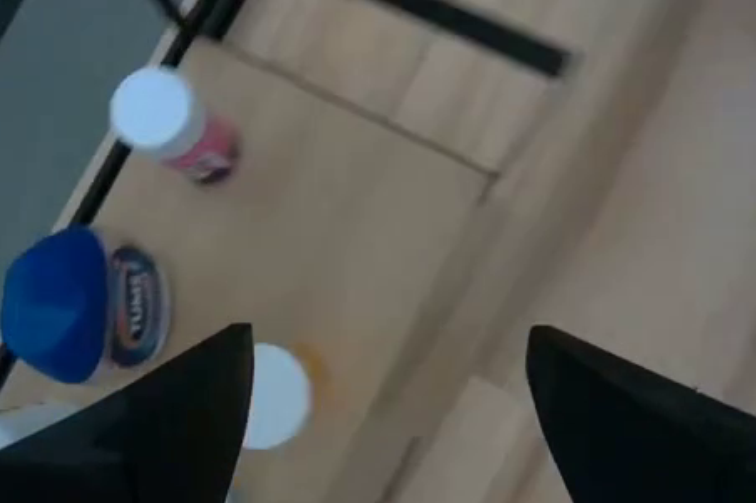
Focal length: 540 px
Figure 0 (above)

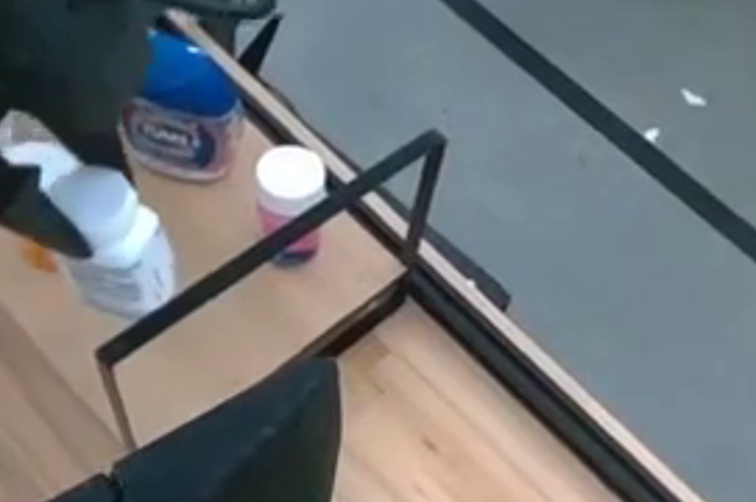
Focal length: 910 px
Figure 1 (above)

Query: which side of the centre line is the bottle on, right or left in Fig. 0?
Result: left
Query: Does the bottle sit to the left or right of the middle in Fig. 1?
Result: left
